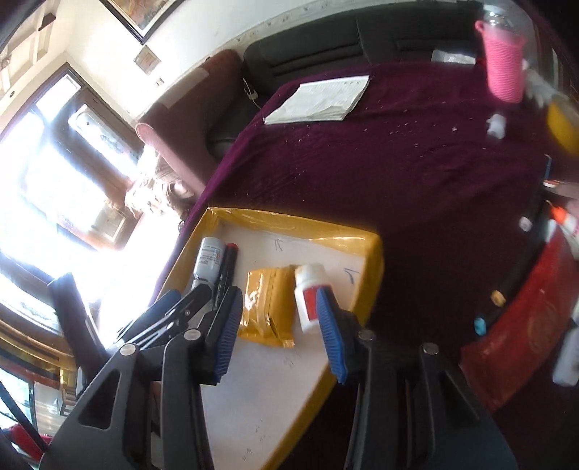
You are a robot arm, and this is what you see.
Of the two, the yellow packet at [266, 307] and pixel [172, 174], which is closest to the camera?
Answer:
yellow packet at [266, 307]
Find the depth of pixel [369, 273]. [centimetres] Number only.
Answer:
14.3
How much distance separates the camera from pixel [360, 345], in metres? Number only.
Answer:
0.071
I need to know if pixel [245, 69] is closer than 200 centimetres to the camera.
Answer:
yes
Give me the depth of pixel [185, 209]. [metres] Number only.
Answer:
1.567
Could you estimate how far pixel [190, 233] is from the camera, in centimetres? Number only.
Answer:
31.6
